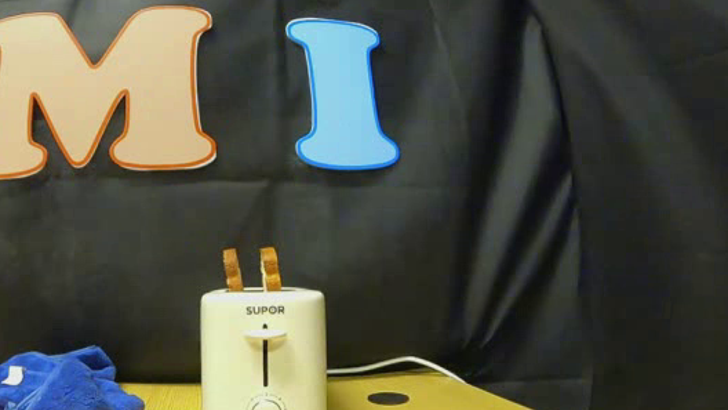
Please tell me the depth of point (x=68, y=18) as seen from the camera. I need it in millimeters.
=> 580 mm.
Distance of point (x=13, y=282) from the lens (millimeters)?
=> 508 mm.
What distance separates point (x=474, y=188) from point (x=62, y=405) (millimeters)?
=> 702 mm.
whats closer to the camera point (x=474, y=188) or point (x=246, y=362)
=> Point (x=246, y=362).
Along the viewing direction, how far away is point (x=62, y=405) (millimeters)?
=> 311 mm.
